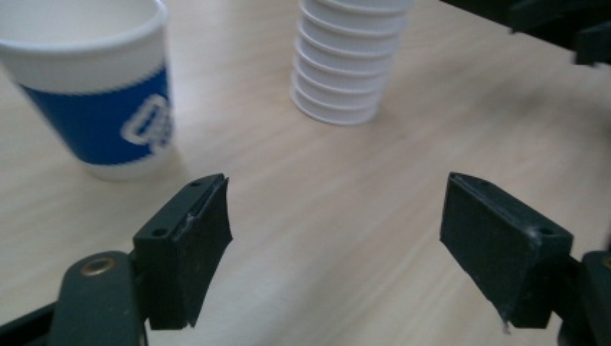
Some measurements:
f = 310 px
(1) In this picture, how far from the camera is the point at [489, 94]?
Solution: 32.8 cm from the camera.
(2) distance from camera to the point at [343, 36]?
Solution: Its depth is about 21.1 cm.
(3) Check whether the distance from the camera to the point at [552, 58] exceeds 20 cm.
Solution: yes
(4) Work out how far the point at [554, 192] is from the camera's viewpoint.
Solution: Roughly 23.6 cm.
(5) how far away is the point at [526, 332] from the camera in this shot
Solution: About 16.2 cm.
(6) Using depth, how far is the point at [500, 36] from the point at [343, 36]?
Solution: My estimate is 36.4 cm.
